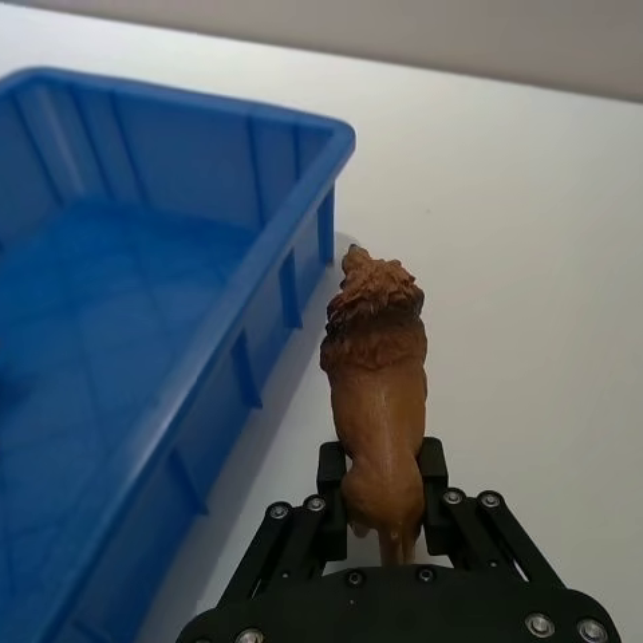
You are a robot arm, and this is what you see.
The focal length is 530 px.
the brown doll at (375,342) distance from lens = 16.4 centimeters
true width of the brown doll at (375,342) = 2.9 centimeters
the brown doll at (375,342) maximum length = 8.1 centimeters
